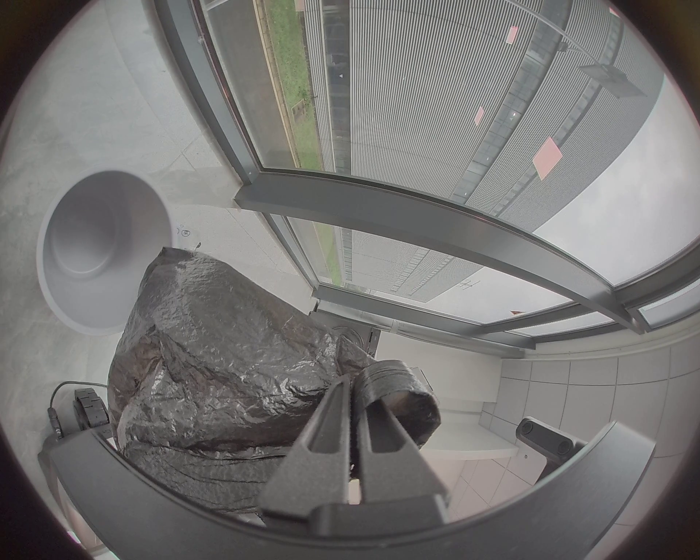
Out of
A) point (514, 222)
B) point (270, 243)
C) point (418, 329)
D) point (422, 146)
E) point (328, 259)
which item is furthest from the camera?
point (418, 329)

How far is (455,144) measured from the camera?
0.373 m

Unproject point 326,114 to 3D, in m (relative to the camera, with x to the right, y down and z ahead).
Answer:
(-0.060, -0.428, 0.389)

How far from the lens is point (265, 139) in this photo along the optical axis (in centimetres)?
49.4

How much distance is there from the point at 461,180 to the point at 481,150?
11.3 centimetres

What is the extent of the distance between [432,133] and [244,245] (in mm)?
777

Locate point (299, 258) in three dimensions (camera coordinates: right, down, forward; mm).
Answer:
(-344, -152, 1271)

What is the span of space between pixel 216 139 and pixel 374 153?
485 mm

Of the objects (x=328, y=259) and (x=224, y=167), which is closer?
(x=224, y=167)

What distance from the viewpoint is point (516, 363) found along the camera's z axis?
2.189m

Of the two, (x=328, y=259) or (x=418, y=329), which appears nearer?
(x=328, y=259)

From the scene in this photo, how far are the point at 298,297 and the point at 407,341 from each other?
1596mm

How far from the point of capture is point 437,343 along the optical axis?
2166mm

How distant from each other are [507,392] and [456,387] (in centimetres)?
93.0

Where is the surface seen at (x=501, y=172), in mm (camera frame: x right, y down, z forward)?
(411, -295, 386)

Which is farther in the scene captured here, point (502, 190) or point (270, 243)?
point (270, 243)

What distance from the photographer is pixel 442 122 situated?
1.090 ft

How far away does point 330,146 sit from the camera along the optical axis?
48.3 centimetres

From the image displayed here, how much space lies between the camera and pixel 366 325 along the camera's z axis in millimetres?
2186

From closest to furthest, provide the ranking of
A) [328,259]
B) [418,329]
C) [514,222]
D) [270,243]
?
[514,222]
[270,243]
[328,259]
[418,329]

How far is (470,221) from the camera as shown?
53.6 cm

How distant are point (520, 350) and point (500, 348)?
0.415m

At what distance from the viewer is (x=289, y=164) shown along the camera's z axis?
0.585 meters
